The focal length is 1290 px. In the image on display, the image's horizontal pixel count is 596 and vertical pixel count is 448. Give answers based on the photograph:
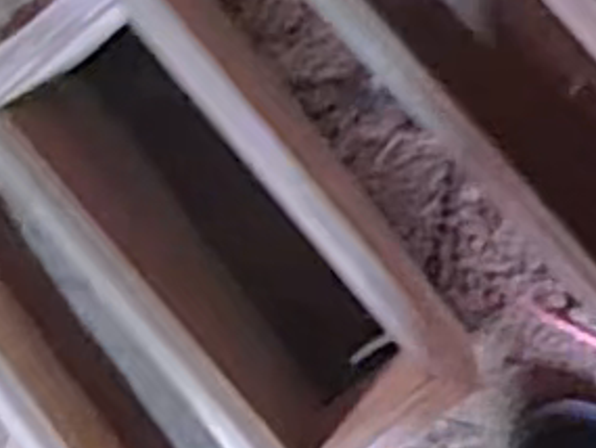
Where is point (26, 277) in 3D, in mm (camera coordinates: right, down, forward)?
(-220, 43, 1050)

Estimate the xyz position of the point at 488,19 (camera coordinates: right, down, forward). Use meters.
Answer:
(0.145, -0.155, 0.972)

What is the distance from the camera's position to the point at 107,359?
1.09 metres

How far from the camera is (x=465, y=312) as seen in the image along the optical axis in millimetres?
1043

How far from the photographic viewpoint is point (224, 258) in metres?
0.96

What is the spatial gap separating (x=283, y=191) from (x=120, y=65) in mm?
168

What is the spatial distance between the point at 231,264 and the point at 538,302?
25.0 centimetres

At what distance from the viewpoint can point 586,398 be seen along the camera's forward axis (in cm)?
104.5

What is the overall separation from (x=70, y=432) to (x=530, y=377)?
36.6 centimetres

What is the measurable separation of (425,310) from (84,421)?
327mm

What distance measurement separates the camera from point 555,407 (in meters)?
1.05

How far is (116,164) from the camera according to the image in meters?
0.86

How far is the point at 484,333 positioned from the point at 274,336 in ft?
0.57

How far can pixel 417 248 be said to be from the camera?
1.03 meters

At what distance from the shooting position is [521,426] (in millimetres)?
1060

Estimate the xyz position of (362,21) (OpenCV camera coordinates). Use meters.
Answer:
(0.044, -0.138, 0.874)

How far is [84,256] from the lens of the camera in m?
0.82
